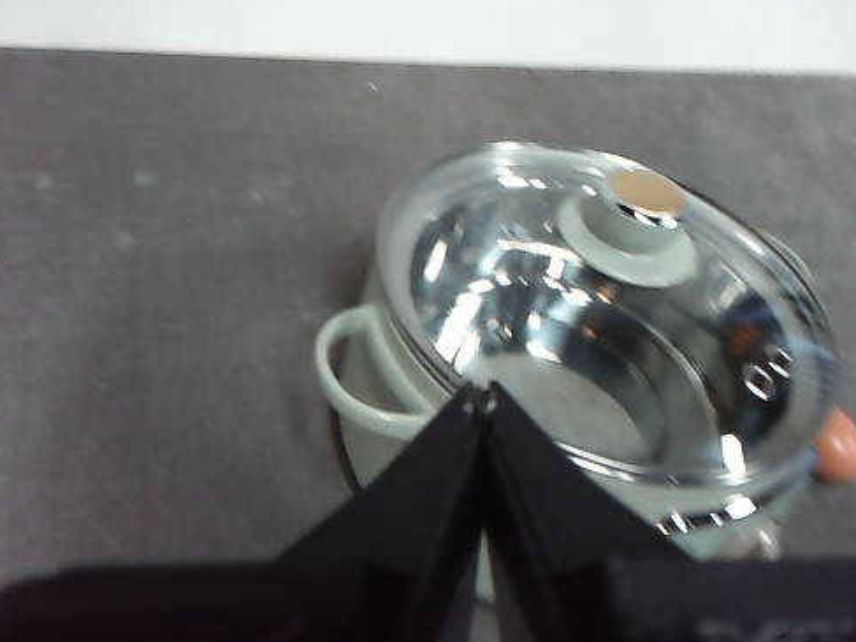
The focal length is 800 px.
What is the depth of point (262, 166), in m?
0.65
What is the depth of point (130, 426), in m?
0.44
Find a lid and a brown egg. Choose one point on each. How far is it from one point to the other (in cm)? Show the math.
Lid: at (500, 303), depth ≈ 49.3 cm
Brown egg: at (841, 444), depth ≈ 51.2 cm
Gap across the image ≈ 23.6 cm
Depth gap = 51.2 - 49.3 = 1.9 cm
Straight-line distance = sqrt(gap across the image^2 + depth gap^2) = sqrt(23.6^2 + 1.9^2) = 23.7 cm
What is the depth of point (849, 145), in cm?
94.9
